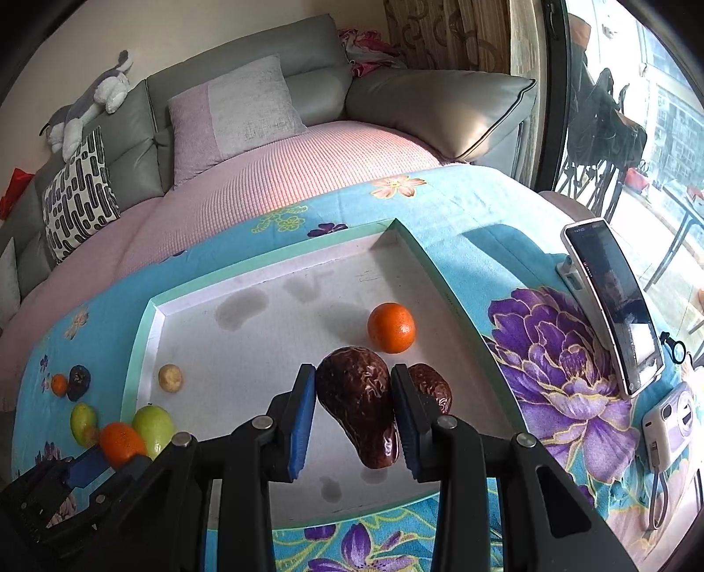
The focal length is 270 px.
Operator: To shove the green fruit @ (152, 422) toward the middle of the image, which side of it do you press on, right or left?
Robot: Left.
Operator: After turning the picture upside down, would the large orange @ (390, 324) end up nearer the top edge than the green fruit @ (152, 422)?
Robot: No.
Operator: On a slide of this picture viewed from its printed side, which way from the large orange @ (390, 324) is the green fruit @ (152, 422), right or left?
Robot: Left.
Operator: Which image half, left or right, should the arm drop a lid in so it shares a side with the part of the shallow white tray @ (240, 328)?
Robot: Left.
